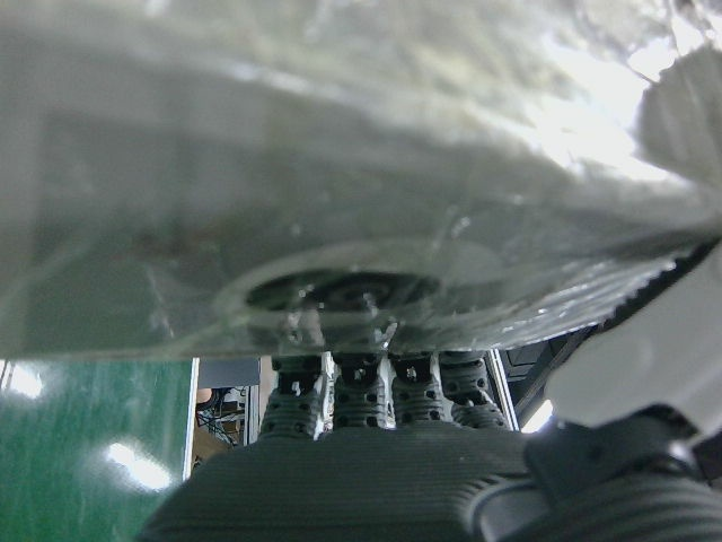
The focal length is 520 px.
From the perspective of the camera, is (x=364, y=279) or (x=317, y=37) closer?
(x=317, y=37)

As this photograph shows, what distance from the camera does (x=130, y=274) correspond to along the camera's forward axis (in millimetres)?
80

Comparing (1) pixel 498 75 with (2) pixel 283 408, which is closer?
(1) pixel 498 75

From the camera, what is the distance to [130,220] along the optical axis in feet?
0.228

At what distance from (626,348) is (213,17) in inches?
2.75

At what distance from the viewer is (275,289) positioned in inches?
3.72

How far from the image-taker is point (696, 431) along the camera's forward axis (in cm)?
7.0

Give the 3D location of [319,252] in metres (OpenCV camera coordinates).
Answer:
(-0.007, -0.004, 0.084)

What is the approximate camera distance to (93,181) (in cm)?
6.3

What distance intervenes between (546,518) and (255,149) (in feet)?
0.193

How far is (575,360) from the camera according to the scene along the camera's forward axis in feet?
0.259

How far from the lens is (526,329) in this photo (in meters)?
0.131

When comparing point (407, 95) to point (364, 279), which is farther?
point (364, 279)

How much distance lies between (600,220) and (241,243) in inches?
2.21

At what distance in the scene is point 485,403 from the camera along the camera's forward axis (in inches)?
6.94

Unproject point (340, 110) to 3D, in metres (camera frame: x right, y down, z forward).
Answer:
(-0.003, -0.020, 0.063)
